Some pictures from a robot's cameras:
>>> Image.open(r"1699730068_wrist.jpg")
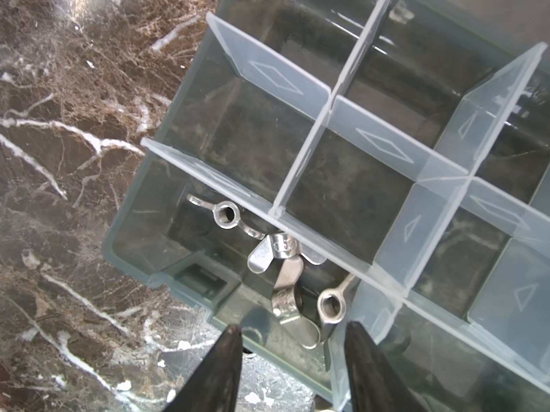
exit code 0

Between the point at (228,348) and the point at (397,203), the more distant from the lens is the point at (397,203).
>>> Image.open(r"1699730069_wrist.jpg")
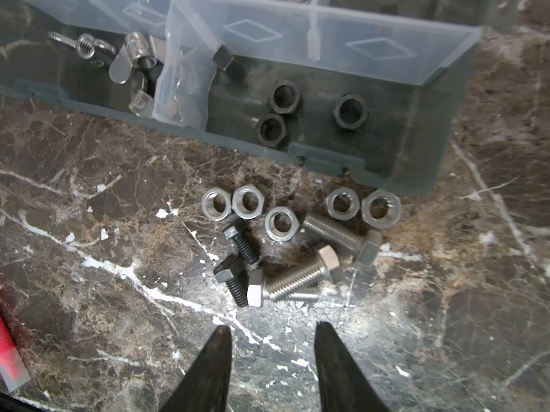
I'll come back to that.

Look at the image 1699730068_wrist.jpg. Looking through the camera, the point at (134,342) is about 7.5 inches away.
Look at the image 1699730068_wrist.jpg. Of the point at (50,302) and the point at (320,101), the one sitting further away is the point at (50,302).
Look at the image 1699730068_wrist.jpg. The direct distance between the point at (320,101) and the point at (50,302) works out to 9.8 inches.
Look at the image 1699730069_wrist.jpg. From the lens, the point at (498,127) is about 5.7 inches away.
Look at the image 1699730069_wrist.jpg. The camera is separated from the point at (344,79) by 6.3 inches.
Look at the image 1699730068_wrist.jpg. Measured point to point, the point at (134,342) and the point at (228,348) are 6.1 inches apart.
